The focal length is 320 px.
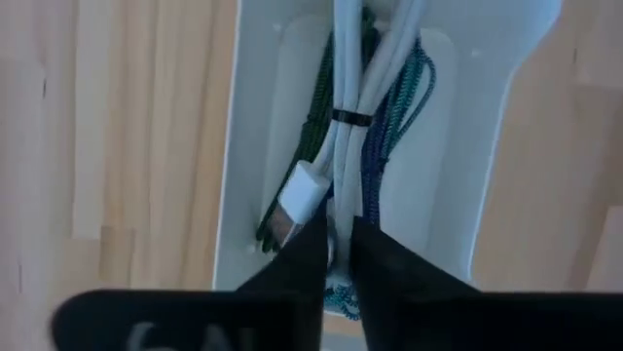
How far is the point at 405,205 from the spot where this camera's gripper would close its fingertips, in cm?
13.0

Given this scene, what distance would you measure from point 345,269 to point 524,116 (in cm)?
19.5

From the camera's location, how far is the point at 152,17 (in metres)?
0.206

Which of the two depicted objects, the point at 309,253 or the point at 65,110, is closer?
the point at 309,253

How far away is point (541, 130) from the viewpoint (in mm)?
219

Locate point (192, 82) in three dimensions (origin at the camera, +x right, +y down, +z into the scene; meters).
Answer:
(-0.083, -0.065, 0.213)

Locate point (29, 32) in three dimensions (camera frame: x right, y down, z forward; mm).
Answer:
(-189, -97, 208)

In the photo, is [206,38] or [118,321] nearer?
[118,321]

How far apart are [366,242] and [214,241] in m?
0.174

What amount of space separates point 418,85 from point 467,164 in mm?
66

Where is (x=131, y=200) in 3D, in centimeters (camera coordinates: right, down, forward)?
(-13.2, 1.6, 22.7)

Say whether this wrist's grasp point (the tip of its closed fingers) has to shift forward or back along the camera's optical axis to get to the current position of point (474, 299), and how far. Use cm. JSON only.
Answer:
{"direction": "back", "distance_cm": 7.0}

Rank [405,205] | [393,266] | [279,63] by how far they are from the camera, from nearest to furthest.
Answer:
[393,266] → [279,63] → [405,205]

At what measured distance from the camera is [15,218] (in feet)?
0.753

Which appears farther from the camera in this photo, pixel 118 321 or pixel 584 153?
pixel 584 153

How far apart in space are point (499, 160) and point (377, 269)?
0.629 ft

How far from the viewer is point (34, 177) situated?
22.4 cm

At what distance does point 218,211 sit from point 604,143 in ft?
0.913

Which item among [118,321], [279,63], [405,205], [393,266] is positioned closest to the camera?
[118,321]

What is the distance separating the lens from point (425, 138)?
0.218 metres

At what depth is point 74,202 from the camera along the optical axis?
227 millimetres

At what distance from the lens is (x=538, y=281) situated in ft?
0.784

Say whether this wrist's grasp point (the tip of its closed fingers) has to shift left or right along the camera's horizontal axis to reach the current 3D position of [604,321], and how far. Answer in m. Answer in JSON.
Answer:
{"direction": "right", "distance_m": 0.023}

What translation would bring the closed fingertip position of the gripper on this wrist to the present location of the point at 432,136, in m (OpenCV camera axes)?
(0.072, -0.048, 0.108)

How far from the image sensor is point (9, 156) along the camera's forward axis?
222 mm

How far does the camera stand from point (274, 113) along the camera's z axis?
0.212 m
